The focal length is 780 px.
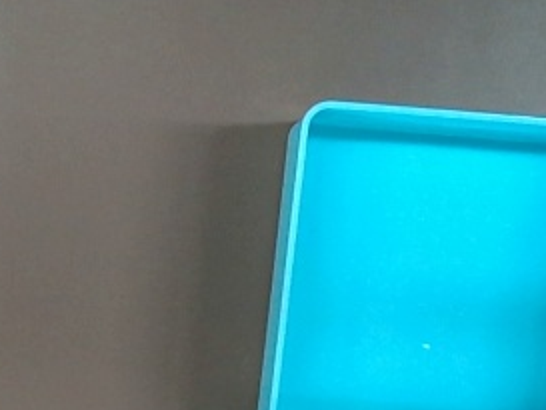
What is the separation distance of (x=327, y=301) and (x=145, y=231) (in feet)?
0.446

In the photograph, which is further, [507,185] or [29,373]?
[507,185]

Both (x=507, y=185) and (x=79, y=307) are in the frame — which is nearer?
(x=79, y=307)

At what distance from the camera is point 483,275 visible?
0.565 metres

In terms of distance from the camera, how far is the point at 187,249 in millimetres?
534

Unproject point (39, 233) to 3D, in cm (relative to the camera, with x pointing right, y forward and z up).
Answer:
(-16.1, 51.8, -1.9)

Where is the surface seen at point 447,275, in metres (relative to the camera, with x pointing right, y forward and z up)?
(0.118, 0.562, -0.050)

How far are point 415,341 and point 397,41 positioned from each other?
20.5 cm

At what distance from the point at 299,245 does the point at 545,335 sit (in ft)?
0.608

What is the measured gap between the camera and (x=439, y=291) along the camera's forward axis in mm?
562

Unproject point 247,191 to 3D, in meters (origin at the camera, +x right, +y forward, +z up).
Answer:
(-0.019, 0.536, 0.009)

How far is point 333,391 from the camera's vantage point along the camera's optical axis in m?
0.559

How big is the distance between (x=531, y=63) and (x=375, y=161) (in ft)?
0.388

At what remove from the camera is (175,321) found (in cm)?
53.7

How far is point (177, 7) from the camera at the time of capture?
0.518 metres

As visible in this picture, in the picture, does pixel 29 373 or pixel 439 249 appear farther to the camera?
pixel 439 249

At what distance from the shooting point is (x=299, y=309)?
55.0 cm

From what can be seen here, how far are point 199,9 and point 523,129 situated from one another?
0.213 meters

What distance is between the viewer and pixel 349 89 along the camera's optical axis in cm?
54.0

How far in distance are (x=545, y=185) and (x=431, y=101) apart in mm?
98

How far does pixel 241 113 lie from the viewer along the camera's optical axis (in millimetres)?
531
